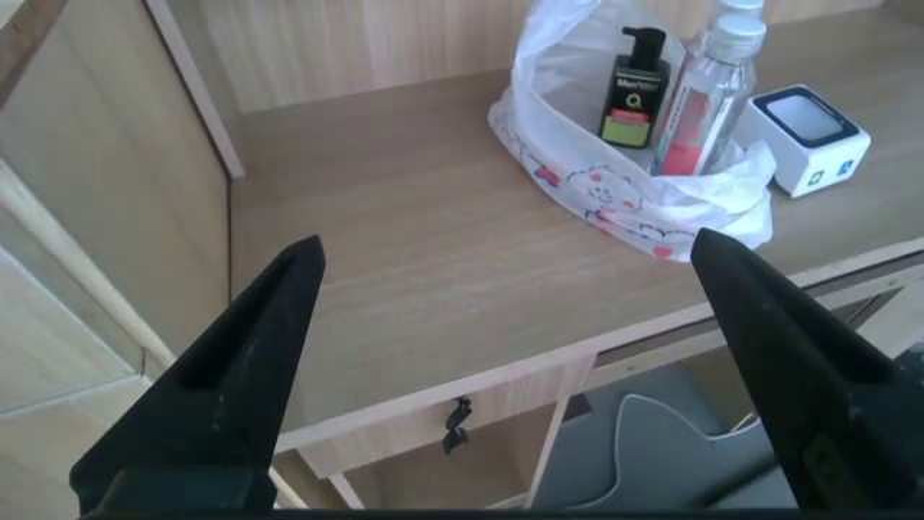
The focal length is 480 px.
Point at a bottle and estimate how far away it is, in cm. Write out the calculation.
Location: (716, 81)
Opposite edges: (678, 83), (739, 113)
Apparent span = √((739 - 678)² + (113 - 83)²) = 68 px
True span ≈ 5.6 cm
Distance = focal length × true span / apparent span = 480 × 5.6 / 68 = 39.5 cm
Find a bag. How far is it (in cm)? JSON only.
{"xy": [653, 210], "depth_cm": 41.2}
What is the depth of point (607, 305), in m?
0.423
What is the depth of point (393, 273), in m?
0.444
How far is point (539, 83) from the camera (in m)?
0.569
